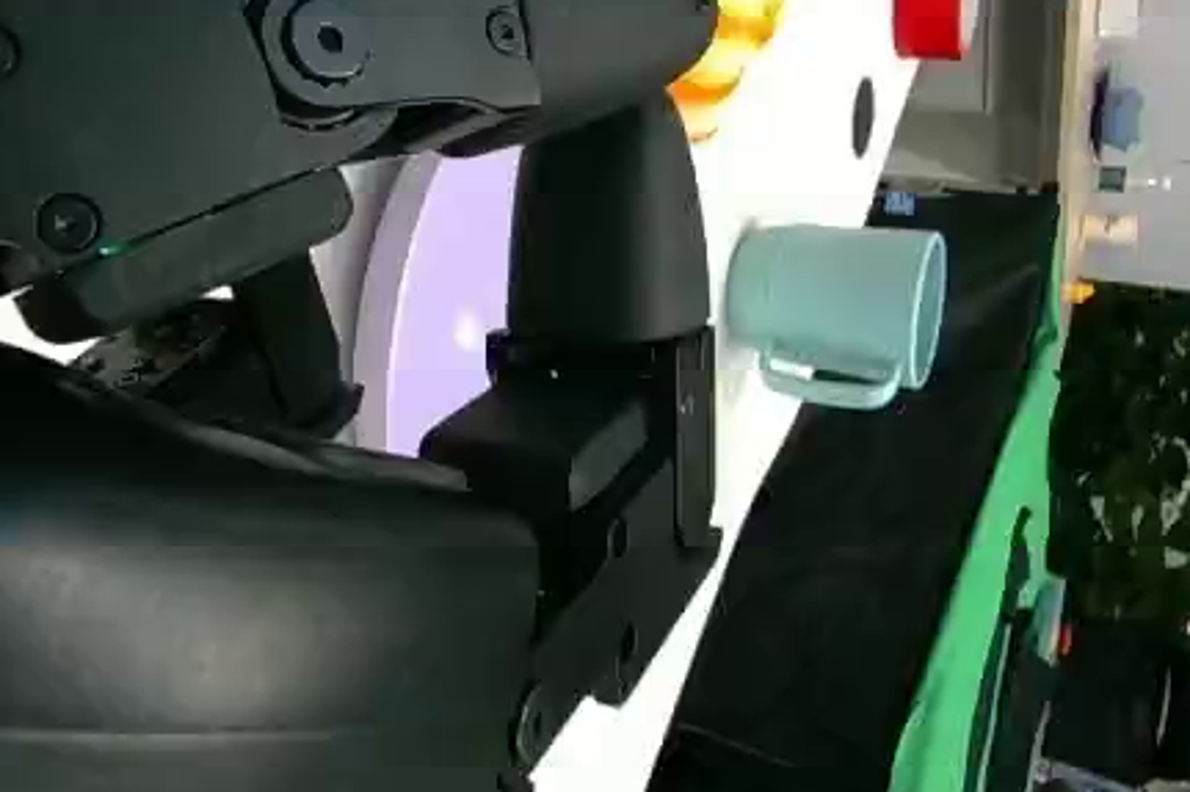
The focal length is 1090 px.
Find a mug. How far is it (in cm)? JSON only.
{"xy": [837, 307], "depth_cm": 52.2}
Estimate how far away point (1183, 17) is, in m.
1.997
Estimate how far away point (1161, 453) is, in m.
3.786
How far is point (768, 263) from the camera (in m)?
0.543
